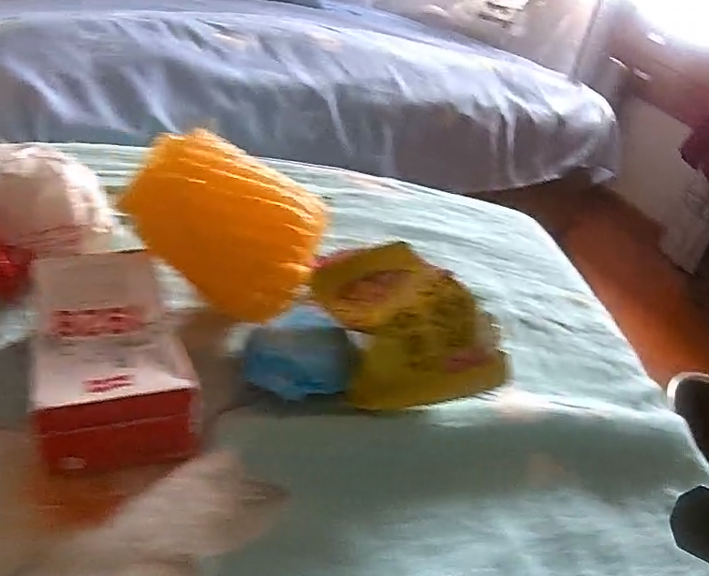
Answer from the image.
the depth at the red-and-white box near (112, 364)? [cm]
Roughly 16.4 centimeters

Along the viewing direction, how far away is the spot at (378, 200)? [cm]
Roughly 38.5 centimeters

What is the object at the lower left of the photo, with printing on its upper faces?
A red-and-white box

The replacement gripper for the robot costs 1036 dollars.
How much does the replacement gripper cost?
1036 dollars

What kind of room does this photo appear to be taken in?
A bedroom

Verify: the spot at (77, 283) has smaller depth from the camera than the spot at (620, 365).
Yes

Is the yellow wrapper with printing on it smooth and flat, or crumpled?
Crumpled

